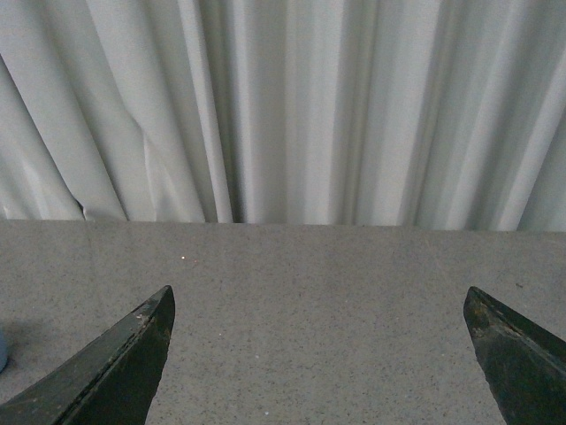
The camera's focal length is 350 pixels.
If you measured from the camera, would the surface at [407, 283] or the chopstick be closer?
This image doesn't seem to have a chopstick in it.
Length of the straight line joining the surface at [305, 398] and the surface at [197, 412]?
About 11.3 centimeters
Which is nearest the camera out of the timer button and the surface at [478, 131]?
I can't answer that: there isn't a timer button in the photo.
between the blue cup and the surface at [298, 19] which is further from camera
The surface at [298, 19]
